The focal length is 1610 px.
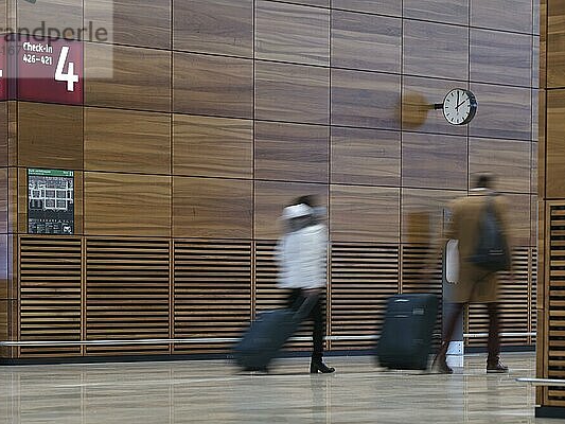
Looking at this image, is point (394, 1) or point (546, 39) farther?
point (394, 1)

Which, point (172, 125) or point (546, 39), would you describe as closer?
point (546, 39)

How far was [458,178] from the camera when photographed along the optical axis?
67.5ft

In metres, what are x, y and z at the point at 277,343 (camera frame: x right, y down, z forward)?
(-0.05, 1.18, 14.35)

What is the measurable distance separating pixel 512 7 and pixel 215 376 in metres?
8.75

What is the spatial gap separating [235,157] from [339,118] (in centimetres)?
160

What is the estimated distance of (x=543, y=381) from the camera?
960 cm

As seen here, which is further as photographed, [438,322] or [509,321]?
[509,321]

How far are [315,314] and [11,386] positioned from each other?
124 inches

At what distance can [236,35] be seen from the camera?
18434 millimetres

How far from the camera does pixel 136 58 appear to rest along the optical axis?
57.7ft

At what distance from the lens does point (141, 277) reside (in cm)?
1786

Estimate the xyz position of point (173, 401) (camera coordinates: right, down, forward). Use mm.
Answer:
(-740, 1282, 10909)

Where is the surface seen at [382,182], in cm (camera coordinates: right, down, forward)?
(123, -36, 1984)

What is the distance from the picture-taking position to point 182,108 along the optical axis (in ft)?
59.0

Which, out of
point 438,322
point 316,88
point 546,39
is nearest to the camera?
point 546,39

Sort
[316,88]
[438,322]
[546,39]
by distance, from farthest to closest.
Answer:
1. [316,88]
2. [438,322]
3. [546,39]

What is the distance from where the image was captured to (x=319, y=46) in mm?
19191

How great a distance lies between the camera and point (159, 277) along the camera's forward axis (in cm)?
1802

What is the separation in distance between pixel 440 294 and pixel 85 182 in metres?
5.17

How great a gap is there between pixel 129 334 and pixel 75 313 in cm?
73

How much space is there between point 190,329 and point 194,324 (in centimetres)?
7

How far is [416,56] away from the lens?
65.8 ft
